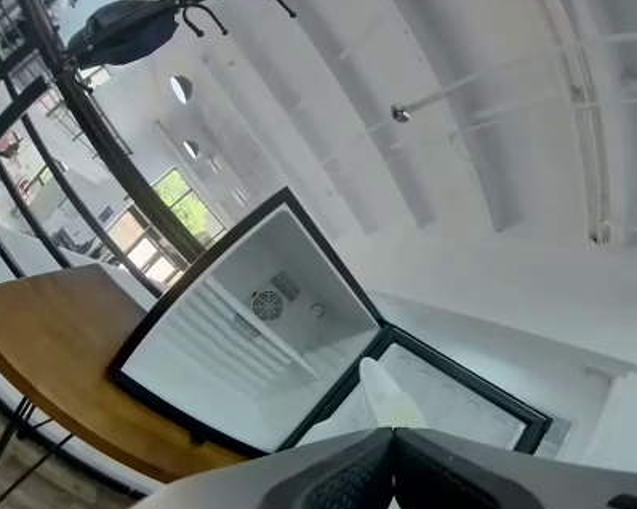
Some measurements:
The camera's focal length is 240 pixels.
1. Compare the depth of the point at [560, 247] and the point at [527, 224]. Which is farther?
The point at [527, 224] is further away.
2. Between the small fridge at [245, 340] and the point at [484, 477], what's the distance?
Somewhere around 2.4 ft.
3. What's the z-distance of the small fridge at [245, 340] from the camera?
It's about 2.3 ft away.
4. Where along the depth axis is the point at [396, 172], counting from the camera?
I'd say 11.8 ft.
